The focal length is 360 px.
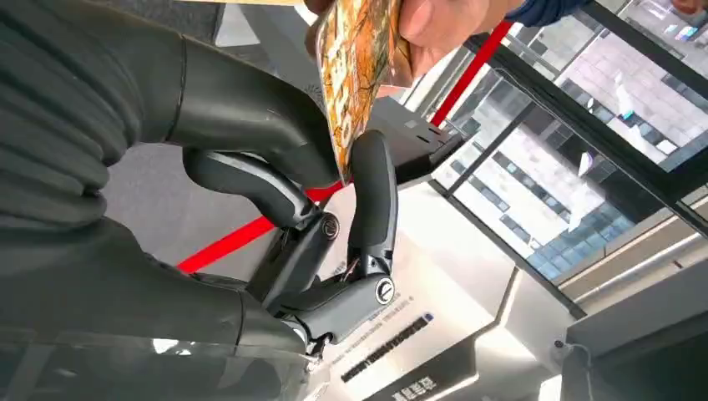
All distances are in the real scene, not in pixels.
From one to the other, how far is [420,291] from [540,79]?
2.092 m

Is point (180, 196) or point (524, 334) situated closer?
point (180, 196)

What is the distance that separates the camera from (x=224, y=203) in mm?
2664

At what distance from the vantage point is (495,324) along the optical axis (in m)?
2.998

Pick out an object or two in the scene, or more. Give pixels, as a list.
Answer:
- card (354, 74)

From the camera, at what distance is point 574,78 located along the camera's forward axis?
315.9cm

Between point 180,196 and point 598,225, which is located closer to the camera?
point 180,196

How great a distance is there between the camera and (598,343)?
9.848ft

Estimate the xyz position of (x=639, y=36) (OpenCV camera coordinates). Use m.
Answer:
(1.982, -1.160, 2.484)

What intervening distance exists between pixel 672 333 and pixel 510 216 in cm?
159.5

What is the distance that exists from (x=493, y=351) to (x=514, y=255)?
3.595 feet

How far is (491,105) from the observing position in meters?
3.519

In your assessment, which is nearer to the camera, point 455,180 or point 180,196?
point 180,196

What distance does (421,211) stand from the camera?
3.621 metres

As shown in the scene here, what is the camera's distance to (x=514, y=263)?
3608mm

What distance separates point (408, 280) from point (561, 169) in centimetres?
181.8

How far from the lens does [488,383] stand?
3.193 meters

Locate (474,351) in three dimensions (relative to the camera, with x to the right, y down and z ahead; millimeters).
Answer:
(1057, 1305, 3167)
